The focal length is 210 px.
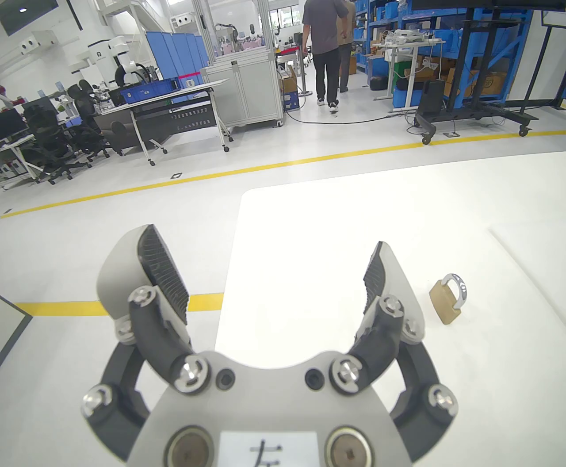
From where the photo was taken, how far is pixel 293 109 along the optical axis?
3.608m

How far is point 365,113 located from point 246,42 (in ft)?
6.220

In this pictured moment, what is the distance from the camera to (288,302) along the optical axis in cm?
30.6

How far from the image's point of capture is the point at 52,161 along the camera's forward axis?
3230mm

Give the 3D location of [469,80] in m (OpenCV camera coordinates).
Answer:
(2.173, -1.720, 2.143)

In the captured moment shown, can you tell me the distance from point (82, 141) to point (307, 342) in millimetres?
5202

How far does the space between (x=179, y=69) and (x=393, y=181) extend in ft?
20.155

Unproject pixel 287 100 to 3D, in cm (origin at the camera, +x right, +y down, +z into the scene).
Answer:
(20.3, -228.0, 356.1)

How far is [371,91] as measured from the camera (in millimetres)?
3595

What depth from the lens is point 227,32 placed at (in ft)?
9.485

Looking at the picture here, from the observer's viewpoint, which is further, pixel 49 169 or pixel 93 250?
pixel 49 169

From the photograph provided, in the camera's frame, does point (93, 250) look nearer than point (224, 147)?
Yes

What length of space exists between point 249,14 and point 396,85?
232.4cm

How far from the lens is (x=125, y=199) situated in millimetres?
2258

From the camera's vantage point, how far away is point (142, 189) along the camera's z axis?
7.787 ft

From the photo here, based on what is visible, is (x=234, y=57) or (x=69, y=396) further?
(x=234, y=57)

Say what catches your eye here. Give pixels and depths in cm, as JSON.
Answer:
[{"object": "padlock", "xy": [447, 300], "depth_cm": 24.2}]

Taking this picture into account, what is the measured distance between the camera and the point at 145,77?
3103 mm
